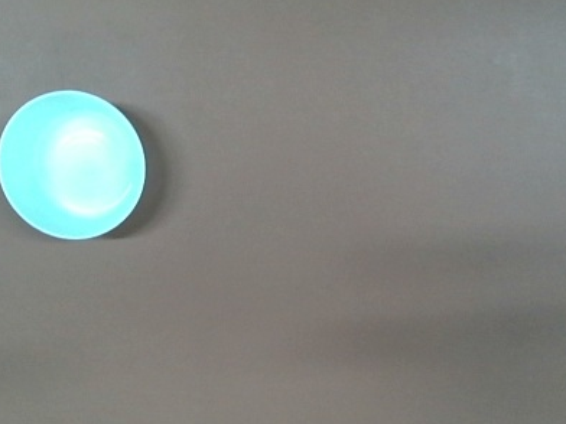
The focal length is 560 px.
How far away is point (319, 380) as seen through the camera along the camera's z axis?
0.525 meters

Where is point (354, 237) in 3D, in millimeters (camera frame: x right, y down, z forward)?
(65, 24, 514)

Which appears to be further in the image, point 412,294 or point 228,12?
point 412,294

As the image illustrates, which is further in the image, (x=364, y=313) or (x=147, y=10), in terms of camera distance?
(x=364, y=313)

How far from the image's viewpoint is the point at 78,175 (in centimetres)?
49.3

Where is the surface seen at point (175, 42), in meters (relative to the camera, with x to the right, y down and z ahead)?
(-0.093, -0.145, 0.488)

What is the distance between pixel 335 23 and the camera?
1.622 ft

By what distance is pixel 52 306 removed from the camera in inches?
19.86

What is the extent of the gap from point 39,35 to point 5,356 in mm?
293

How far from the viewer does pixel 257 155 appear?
19.77 inches

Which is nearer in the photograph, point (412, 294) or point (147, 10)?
point (147, 10)

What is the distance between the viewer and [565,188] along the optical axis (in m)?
0.520

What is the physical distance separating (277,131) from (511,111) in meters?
0.210

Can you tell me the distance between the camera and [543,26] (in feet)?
1.655

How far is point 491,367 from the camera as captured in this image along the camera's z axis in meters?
0.532

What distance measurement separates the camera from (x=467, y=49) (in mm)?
503

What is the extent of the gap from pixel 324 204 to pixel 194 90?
15.2 cm

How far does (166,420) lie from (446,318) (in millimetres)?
285

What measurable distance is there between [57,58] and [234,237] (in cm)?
21.7

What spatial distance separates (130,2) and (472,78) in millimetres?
304

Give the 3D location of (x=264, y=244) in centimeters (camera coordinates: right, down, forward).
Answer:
(-1.7, 3.0, 51.0)
